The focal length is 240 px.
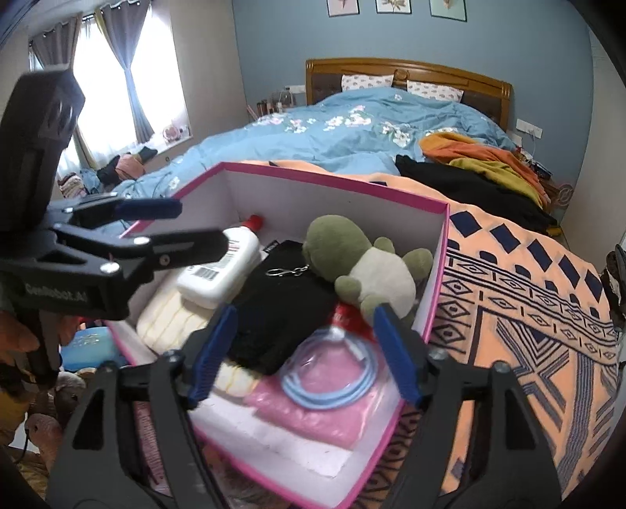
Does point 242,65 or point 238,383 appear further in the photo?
point 242,65

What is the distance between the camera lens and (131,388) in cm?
5.8

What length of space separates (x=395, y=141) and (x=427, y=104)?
0.612 m

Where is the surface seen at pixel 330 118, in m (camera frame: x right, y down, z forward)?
(0.159, -0.730, 1.250)

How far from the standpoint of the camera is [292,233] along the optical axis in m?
0.330

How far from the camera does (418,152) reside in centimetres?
86.8

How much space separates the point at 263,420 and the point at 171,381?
151 millimetres

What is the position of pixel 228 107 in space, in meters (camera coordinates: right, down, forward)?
(-0.868, -1.589, 2.366)

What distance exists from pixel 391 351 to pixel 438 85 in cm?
191.9

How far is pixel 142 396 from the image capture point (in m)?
0.059

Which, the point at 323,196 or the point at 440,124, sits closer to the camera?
the point at 323,196

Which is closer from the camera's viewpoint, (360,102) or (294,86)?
(360,102)

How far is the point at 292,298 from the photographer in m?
0.201

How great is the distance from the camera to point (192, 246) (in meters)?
0.109

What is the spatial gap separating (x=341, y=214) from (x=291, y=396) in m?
0.191

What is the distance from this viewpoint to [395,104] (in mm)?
1234

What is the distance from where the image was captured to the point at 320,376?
0.181m

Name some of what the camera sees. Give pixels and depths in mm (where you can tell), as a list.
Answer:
- cream striped cloth (176,317): 240 mm
- red cap (254,223): 335 mm
- black cloth (282,309): 191 mm
- keyring (363,266)
- pink-rimmed white box (336,183): 243 mm
